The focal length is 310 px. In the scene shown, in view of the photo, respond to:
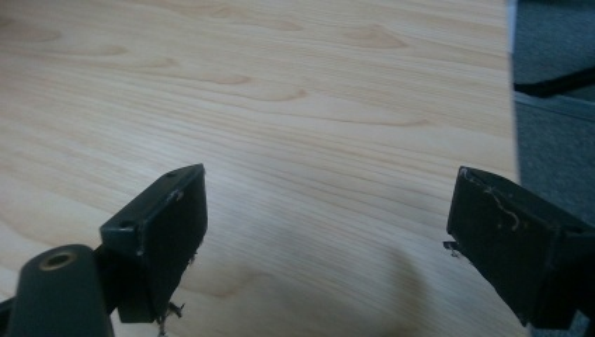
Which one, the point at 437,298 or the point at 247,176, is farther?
the point at 247,176

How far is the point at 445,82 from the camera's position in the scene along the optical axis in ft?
0.571

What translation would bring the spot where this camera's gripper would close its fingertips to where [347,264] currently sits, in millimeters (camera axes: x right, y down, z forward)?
(10, 30, 3)

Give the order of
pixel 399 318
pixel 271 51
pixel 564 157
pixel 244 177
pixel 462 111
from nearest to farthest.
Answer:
pixel 399 318, pixel 244 177, pixel 462 111, pixel 271 51, pixel 564 157

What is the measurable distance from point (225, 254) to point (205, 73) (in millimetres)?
109

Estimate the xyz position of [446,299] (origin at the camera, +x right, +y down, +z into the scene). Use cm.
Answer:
(5.4, 4.7, 10.9)

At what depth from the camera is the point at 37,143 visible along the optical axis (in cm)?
14.7

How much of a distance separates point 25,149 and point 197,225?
0.120 metres

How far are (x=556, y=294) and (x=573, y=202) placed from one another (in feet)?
3.335

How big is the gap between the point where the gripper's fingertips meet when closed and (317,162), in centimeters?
3.1

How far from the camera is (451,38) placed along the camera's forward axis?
0.199m

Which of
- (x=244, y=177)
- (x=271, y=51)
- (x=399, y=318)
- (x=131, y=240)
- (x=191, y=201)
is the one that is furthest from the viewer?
(x=271, y=51)

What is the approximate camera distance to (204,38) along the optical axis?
19.6 cm

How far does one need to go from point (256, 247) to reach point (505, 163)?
121 millimetres

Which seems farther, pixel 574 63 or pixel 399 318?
pixel 574 63

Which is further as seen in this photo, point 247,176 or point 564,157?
point 564,157

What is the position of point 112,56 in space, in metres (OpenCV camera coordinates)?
(-0.113, -0.068, 0.186)

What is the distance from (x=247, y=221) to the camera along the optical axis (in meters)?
0.125

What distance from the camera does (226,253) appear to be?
11.8cm

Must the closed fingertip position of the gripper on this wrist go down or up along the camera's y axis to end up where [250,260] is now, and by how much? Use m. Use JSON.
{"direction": "down", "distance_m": 0.029}

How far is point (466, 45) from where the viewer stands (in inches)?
7.64

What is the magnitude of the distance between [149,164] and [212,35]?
0.103 meters

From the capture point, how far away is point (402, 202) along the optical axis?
0.131 m

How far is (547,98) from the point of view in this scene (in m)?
1.022

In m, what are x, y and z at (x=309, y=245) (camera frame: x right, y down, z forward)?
(0.005, 0.030, 0.120)

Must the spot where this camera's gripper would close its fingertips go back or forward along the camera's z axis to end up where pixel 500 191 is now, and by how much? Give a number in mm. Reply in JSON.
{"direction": "back", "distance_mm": 36}

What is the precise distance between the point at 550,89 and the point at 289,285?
127.2 cm
